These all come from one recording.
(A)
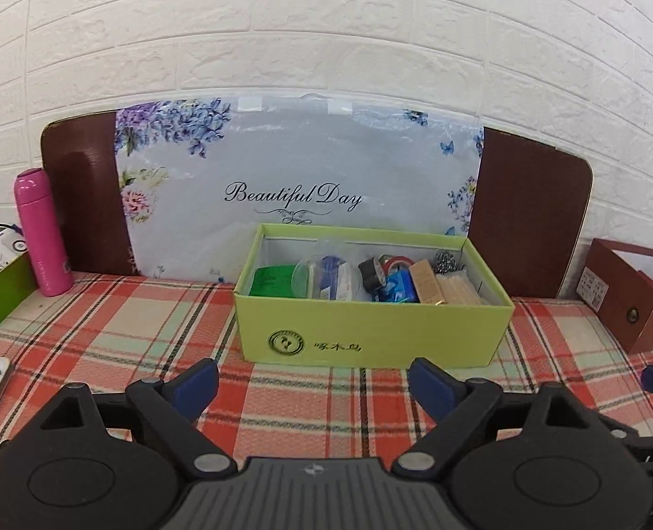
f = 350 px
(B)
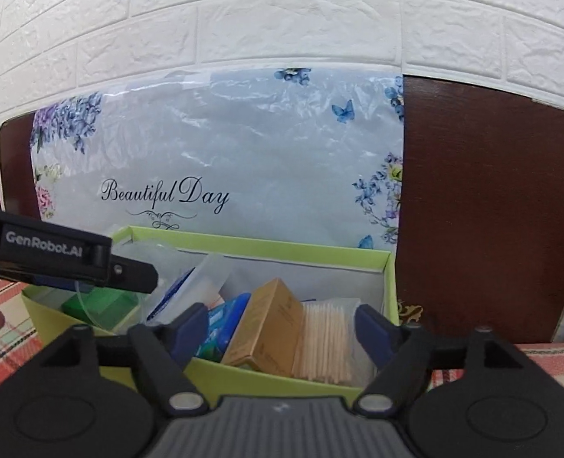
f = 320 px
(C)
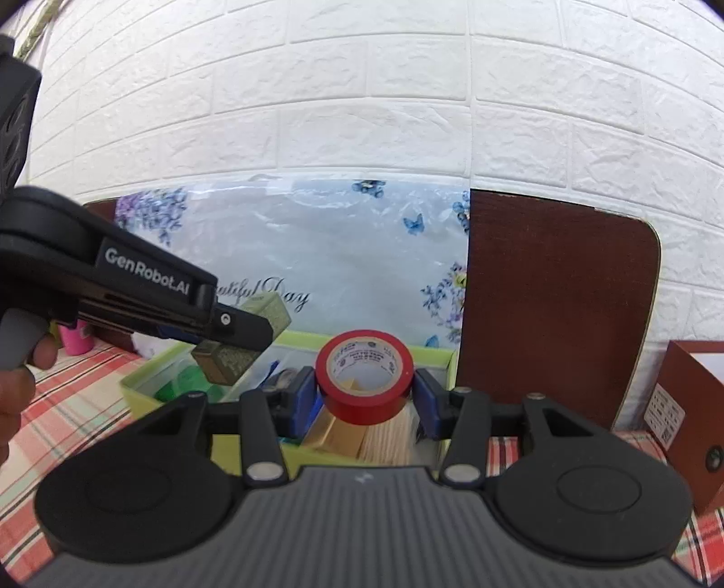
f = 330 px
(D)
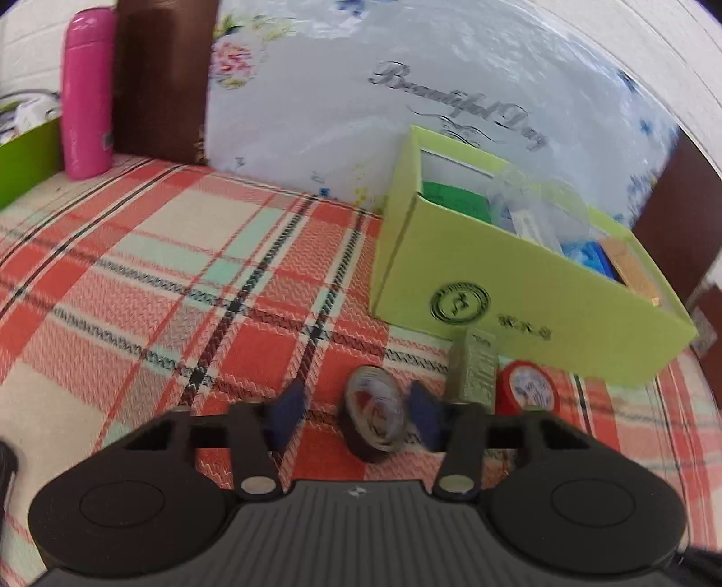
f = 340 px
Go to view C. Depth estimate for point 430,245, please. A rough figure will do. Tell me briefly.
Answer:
It's about 30 centimetres away.
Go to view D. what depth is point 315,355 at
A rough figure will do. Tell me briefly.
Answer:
Point 315,355 sits about 18 centimetres away.
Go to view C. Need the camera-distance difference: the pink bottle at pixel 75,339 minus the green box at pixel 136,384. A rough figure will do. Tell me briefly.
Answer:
18 centimetres more distance.
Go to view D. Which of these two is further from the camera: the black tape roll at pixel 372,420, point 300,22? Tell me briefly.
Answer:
I think point 300,22.
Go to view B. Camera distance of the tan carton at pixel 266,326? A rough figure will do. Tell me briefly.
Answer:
Estimated at 18 centimetres.
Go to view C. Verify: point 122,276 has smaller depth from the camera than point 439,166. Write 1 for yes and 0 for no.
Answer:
1
